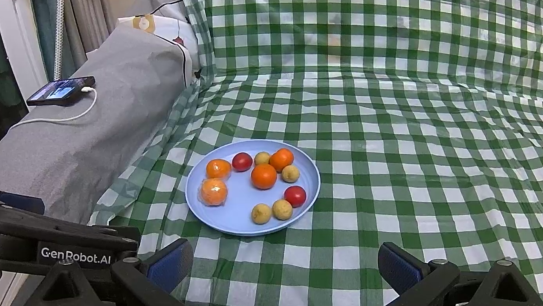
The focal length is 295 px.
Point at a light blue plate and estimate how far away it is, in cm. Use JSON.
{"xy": [229, 222], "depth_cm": 39.2}
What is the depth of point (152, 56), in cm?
53.6
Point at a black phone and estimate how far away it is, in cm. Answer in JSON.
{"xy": [61, 91], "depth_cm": 37.8}
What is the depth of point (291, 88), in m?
0.668
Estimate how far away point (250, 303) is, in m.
0.312
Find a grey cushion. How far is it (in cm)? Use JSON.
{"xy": [72, 147], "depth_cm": 34.4}
